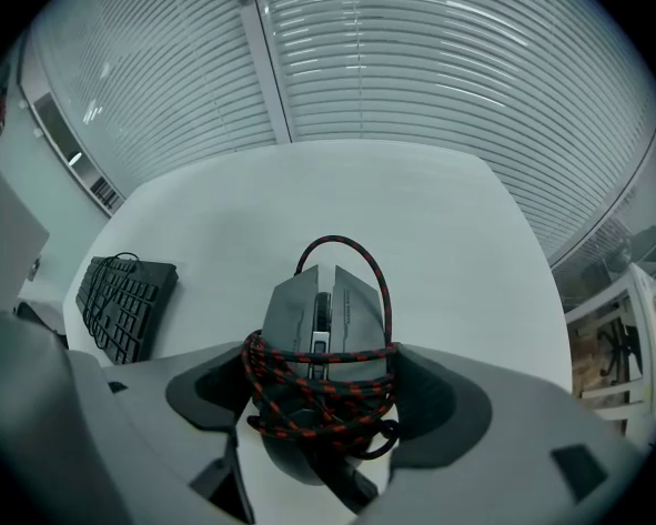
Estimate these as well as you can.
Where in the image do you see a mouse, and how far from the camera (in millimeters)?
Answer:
(322, 310), 107 mm
